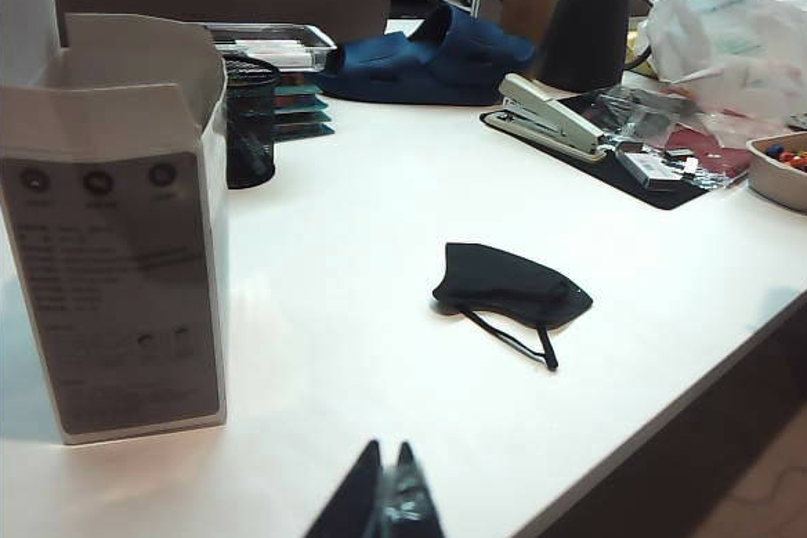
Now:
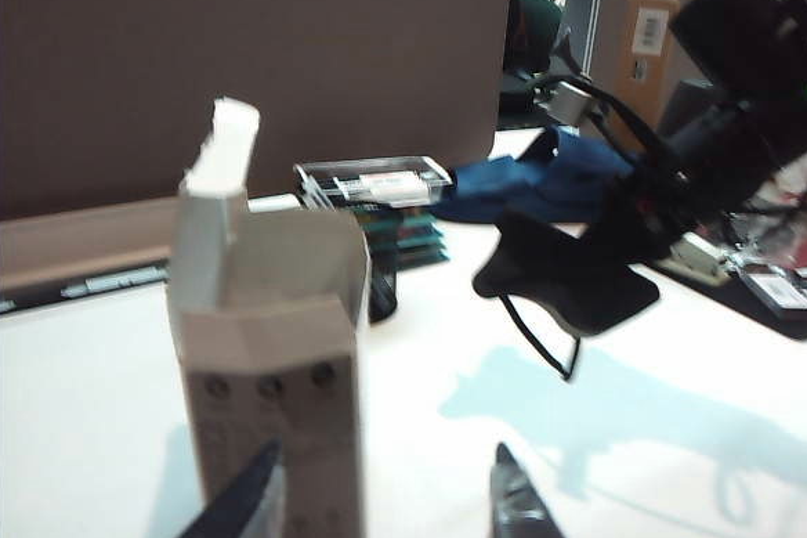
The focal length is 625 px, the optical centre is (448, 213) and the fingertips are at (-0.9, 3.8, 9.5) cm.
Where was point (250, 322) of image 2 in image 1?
[68, 99]
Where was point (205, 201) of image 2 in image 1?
out of view
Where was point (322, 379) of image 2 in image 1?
[162, 179]
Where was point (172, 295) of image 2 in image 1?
out of view
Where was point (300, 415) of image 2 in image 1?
[136, 215]
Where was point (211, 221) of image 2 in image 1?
out of view
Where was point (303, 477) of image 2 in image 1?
[143, 284]
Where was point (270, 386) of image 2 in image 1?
[97, 179]
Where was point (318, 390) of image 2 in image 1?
[157, 189]
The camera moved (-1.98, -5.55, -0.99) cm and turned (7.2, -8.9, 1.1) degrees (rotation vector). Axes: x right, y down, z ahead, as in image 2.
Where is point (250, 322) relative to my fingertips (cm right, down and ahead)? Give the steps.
Match in image 1: (68, 99)
Lens distortion: small
Without the rotation = (68, 99) rotated by (-7.2, 8.9, -1.1) degrees = (193, 190)
Parallax in y = 190 - 322 = -132 px
Pixels from centre = 190 - 213 = -23 px
Depth = (focal length * move down - pixels from centre * move ahead) / parallax = (625 * (-5.55) - (-23) * (-0.99)) / (-132) = (-3468.75 - 22.77) / (-132) = -3491.52 / (-132) = 26.5 cm
Right of the camera = (x - centre x) * depth / focal length = (250 - 448) * 26.5 / 625 = -8.4 cm
Down from the camera = (y - centre y) * depth / focal length = (322 - 213) * 26.5 / 625 = 4.6 cm
Offset = (right, down, depth) - fingertips = (-8.4, 4.6, 26.5) - (-0.9, 3.8, 9.5) = (-7.5, 0.8, 17.0) cm
Between the fingers? no
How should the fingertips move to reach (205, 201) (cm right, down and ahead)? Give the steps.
Match in image 1: out of view, so can't triangulate
Depth by eye ≈ 25.4 cm
Right of the camera = (x - centre x) * depth / focal length = (205 - 448) * 25.4 / 625 = -9.9 cm
Down from the camera = (y - centre y) * depth / focal length = (201 - 213) * 25.4 / 625 = -0.5 cm
Offset = (right, down, depth) - fingertips = (-9.9, -0.5, 25.4) - (-0.9, 3.8, 9.5) = (-9.0, -4.3, 15.9) cm
Between the fingers? no
